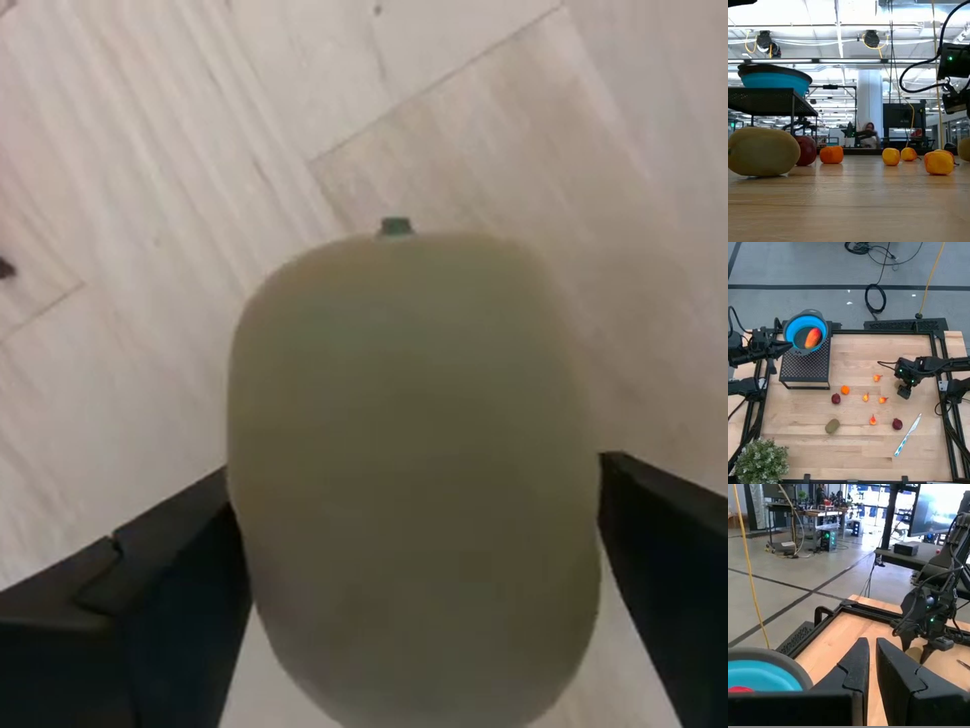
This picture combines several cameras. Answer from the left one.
Q1. how far should the hand go to the side and up or down to be in front of the brown-green oval fruit at (411,466)
Use cm.
A1. left by 0.5 / up by 1.7

